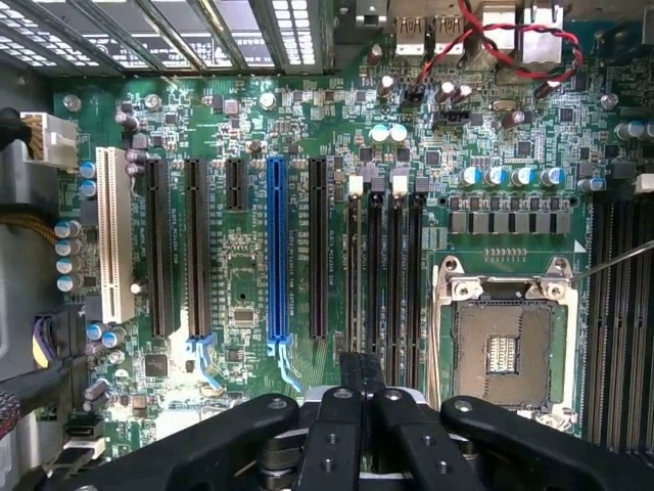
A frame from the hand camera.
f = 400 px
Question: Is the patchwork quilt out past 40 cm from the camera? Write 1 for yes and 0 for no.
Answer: I don't see any patchwork quilt in this image.

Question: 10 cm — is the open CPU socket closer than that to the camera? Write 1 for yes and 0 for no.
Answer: 0

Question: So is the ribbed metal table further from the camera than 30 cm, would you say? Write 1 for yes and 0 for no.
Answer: There isn't a ribbed metal table in this view.

